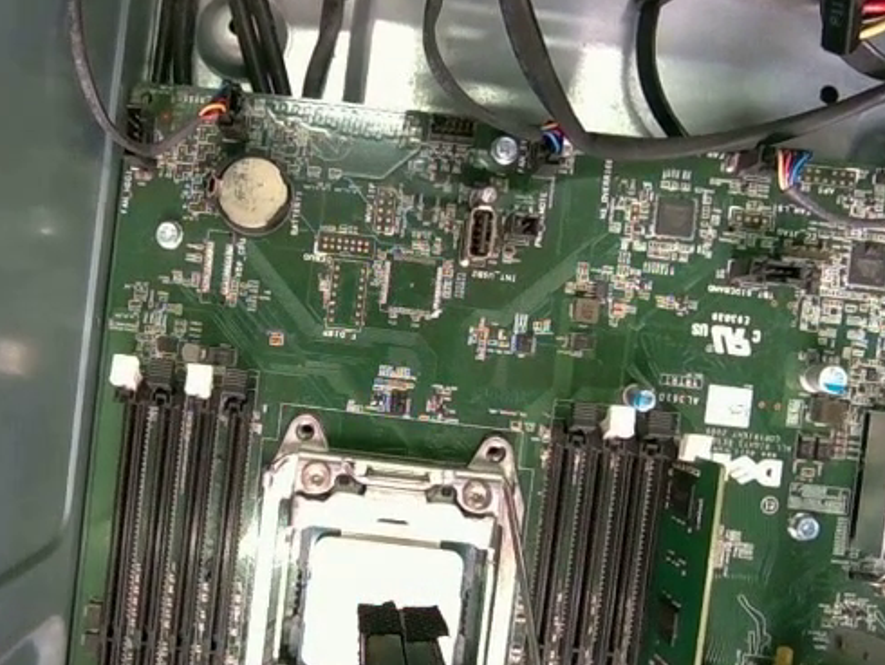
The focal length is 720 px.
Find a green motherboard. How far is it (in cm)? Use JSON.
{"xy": [437, 293], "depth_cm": 20.9}
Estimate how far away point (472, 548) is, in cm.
20.6
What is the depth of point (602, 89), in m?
0.22
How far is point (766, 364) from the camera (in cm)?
20.8
